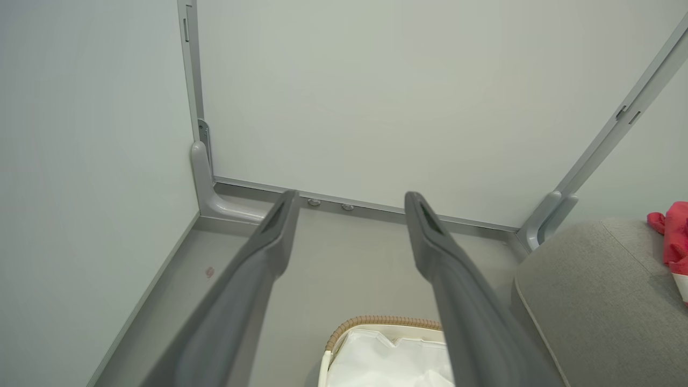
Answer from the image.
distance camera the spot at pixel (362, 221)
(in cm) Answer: 81.3 centimeters
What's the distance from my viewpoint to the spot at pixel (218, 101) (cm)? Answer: 58.3 centimeters
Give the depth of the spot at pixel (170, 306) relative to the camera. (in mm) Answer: 500 millimeters
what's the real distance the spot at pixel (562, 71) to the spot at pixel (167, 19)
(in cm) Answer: 75.3 centimeters
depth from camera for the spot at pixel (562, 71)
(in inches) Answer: 21.7 inches
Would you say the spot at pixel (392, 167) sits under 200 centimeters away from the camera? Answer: yes
